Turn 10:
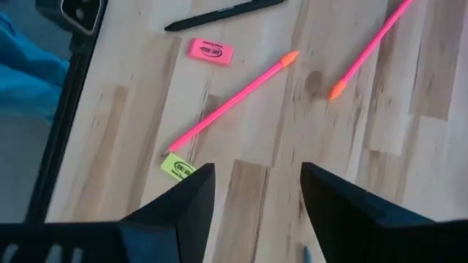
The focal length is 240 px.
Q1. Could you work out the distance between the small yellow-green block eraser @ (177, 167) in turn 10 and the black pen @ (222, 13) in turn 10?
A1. 17.7 centimeters

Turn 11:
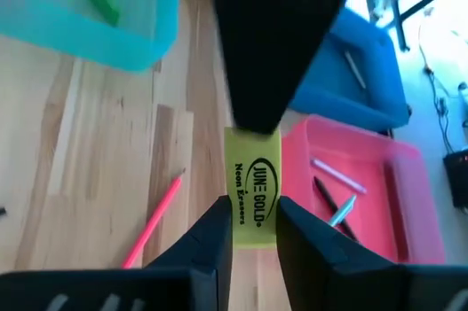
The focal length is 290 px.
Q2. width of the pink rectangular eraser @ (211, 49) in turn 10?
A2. 2.1 centimeters

